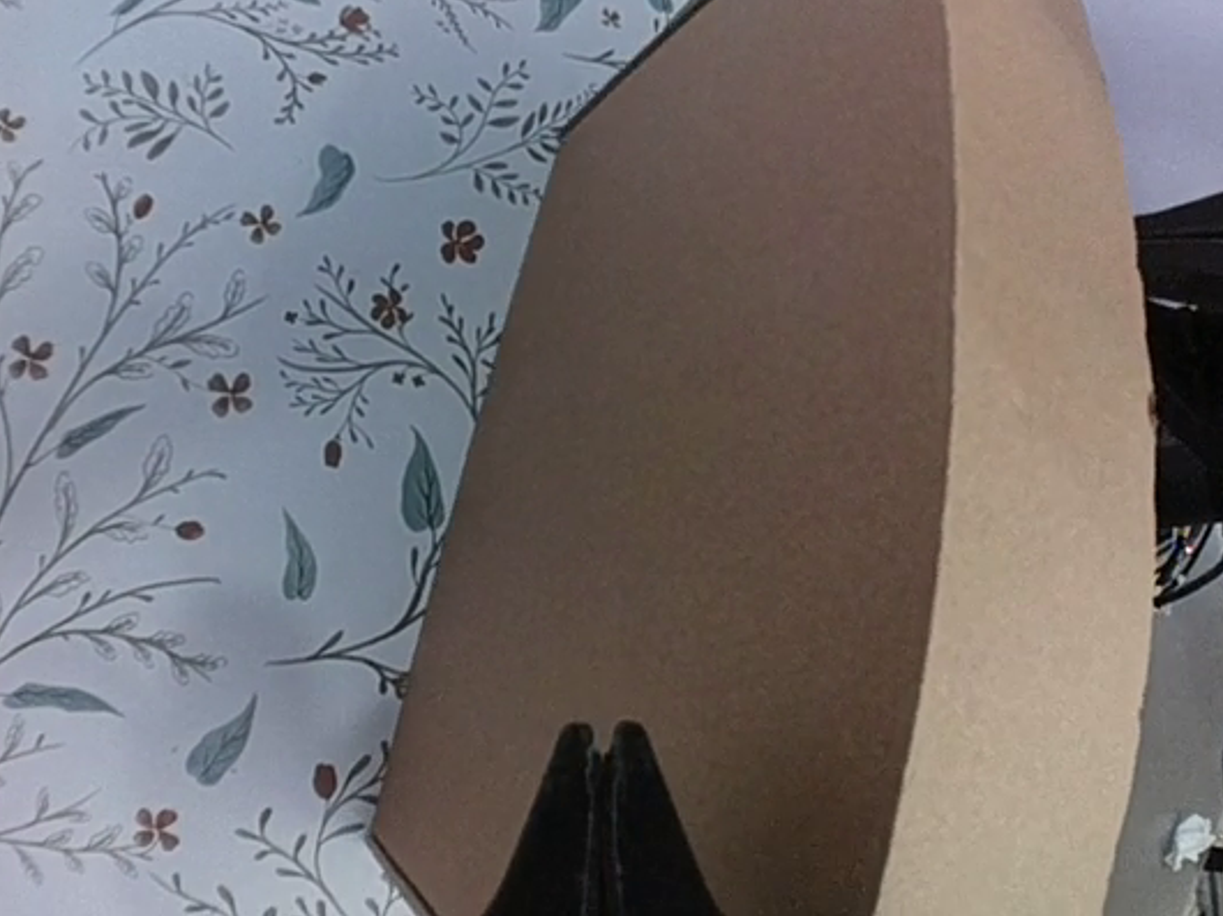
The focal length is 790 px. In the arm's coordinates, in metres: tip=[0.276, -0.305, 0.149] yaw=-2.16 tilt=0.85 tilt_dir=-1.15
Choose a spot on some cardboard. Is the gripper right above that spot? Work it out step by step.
Cardboard: pixel (804, 508)
Spot straight below the gripper: (345, 637)
Error right in the image ~ 0.029 m
Error up in the image ~ 0.034 m
Image right, in the arm's axes = (cos(yaw), sin(yaw)) = (cos(-2.16), sin(-2.16)) = (-0.556, -0.831)
Image up, in the arm's axes = (-sin(yaw), cos(yaw)) = (0.831, -0.556)
Move = error right * image right + error up * image up = 0.029 * (-0.556, -0.831) + 0.034 * (0.831, -0.556) = (0.012, -0.043) m
New position = tip + move = (0.276, -0.305) + (0.012, -0.043) = (0.288, -0.348) m
Distance to move = sqrt(0.012**2 + (-0.043)**2) = 0.045 m
Lined up (within 0.02 m)? 0.045 >= 0.02, so no
